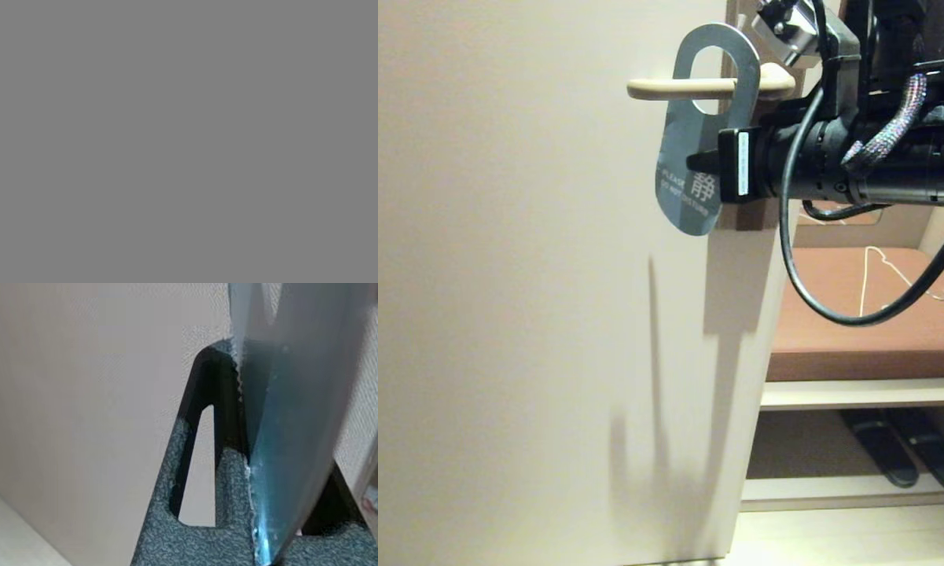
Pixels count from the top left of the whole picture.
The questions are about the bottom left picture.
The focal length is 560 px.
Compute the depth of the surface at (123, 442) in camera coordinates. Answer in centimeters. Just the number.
36.6
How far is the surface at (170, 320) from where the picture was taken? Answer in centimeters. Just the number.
22.5
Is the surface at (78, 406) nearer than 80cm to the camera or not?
Yes
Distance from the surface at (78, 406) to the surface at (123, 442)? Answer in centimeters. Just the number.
4.3
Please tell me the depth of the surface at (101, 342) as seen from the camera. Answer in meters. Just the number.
0.285
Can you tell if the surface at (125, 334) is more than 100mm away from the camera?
Yes
